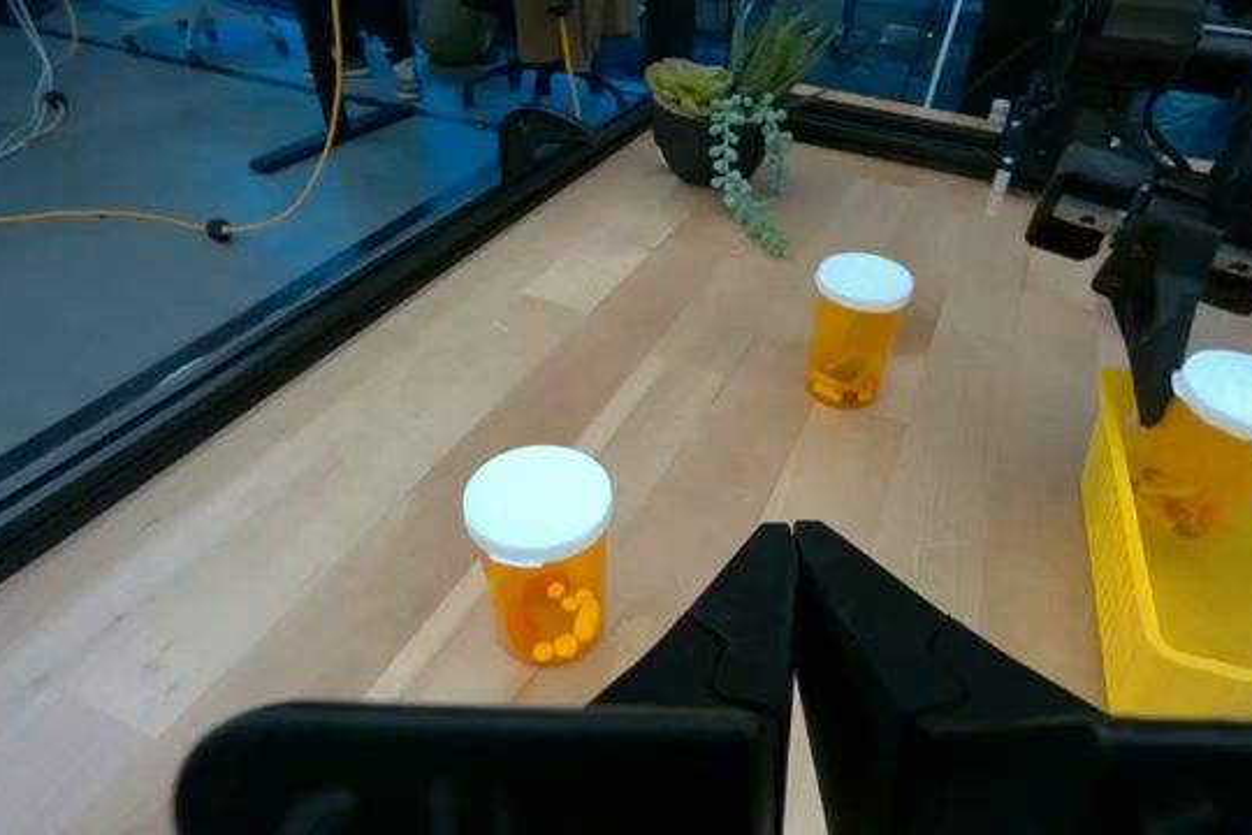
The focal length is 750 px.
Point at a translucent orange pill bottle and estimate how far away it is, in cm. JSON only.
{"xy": [536, 499], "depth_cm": 23.9}
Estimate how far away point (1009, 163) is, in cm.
62.1
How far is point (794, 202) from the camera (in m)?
0.586
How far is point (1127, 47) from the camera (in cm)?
54.1
